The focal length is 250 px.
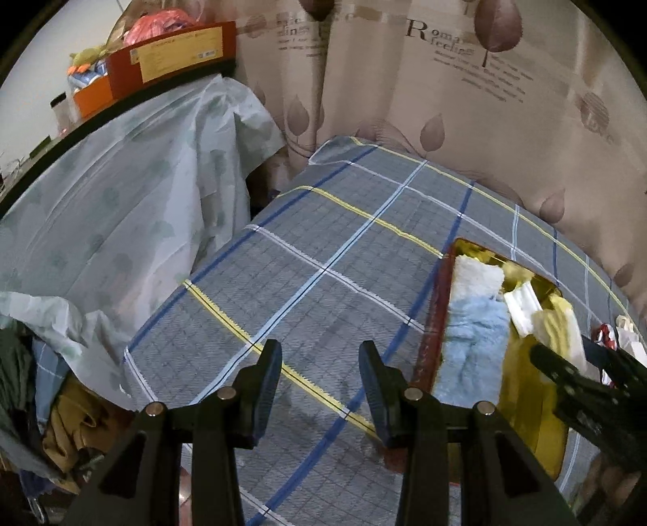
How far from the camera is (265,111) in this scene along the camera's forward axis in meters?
0.562

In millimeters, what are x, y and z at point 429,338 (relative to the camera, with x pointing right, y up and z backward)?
(96, -52, -196)

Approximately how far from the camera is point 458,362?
0.182 m

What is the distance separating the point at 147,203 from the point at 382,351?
612 millimetres

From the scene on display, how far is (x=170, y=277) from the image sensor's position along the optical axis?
578 millimetres

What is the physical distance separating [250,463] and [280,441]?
3.1 centimetres

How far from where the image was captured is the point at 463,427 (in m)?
0.062

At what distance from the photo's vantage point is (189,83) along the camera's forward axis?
0.404 metres

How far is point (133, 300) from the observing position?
0.541 metres

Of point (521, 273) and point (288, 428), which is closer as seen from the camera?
point (288, 428)

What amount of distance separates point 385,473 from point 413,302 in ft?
0.552

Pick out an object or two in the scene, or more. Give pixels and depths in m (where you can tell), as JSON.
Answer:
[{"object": "plastic-covered shelf", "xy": [101, 202]}, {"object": "small folded white cloth", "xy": [522, 308], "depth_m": 0.218}, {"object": "curtain", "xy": [465, 101], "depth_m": 0.294}, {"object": "tray", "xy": [530, 413]}, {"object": "light blue fluffy cloth", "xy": [473, 348], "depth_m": 0.175}, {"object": "white fluffy cloth", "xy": [477, 275], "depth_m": 0.209}]

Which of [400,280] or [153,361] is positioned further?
[400,280]

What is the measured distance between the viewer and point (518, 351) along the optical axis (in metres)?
0.204

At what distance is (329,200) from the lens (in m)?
0.335

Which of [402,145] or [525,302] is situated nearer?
[525,302]

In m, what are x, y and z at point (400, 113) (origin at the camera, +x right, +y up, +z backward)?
(0.163, 0.334, -0.399)

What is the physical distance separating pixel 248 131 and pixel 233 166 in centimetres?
11.2
